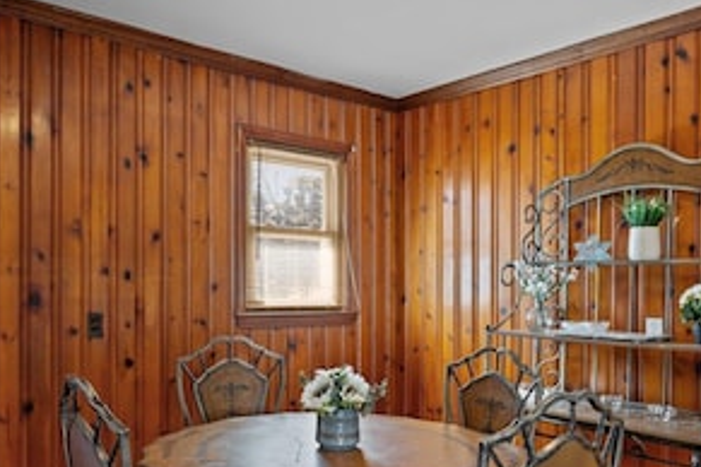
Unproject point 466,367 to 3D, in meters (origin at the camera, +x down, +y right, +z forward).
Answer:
(0.80, 0.68, 4.22)

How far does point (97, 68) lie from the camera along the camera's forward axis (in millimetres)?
3400

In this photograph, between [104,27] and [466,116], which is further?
[466,116]

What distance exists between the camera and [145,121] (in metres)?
3.56

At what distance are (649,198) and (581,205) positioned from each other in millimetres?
363

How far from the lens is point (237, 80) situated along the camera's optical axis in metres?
3.98

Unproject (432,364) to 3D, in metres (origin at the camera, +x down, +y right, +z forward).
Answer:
(0.84, 0.50, 4.46)

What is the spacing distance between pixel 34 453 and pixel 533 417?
2.38 m

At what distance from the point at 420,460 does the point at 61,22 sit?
2522 mm

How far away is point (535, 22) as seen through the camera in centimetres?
350

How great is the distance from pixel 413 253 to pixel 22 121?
2521 millimetres

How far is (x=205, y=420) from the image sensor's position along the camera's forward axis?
10.1ft

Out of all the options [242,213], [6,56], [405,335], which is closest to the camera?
[6,56]

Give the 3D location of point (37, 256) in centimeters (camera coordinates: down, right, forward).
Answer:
(11, -143, 313)

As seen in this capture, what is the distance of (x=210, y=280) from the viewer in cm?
376

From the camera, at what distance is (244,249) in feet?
12.9

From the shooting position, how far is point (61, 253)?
10.5 ft

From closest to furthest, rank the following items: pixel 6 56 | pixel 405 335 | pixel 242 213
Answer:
1. pixel 6 56
2. pixel 242 213
3. pixel 405 335

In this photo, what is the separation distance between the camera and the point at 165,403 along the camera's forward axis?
3.53 metres

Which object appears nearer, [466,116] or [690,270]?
[690,270]

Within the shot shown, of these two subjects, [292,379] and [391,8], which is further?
[292,379]

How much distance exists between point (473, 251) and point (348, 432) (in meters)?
2.11

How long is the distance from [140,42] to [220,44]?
0.42 meters
